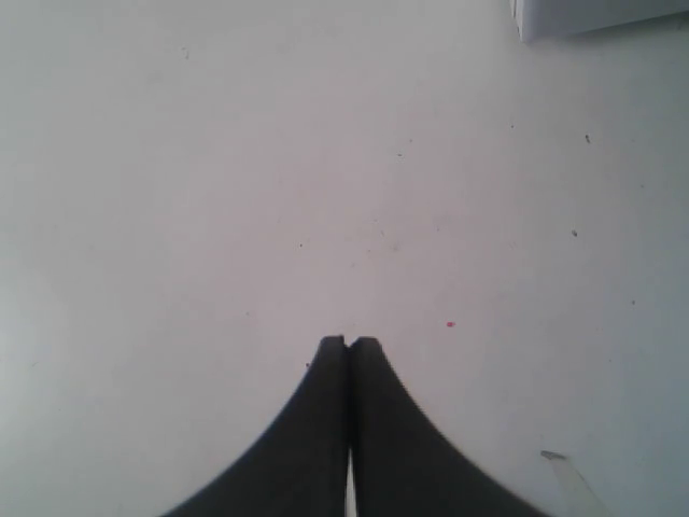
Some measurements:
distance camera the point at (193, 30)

That's 542 millimeters.

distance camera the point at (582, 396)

That's 337 millimeters.

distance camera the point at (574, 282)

That's 362 millimeters.

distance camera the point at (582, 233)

That's 372 millimeters.

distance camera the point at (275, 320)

That's 411 millimeters.

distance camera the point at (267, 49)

That's 507 millimeters.

